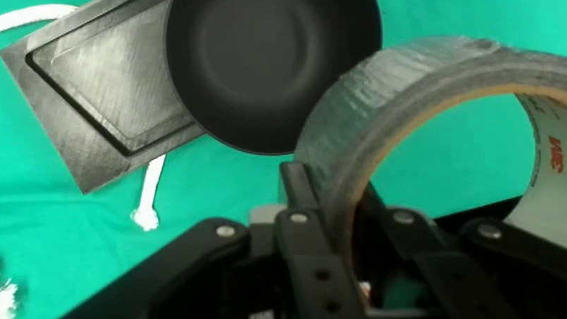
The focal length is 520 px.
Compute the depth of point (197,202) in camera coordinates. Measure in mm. 516 millimetres
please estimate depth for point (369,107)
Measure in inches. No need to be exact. 5 inches
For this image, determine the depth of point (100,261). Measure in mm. 515 millimetres
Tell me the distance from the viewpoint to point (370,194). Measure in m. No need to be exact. 0.15 metres
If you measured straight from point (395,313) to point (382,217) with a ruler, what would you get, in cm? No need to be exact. 4 centimetres
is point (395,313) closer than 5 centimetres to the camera no
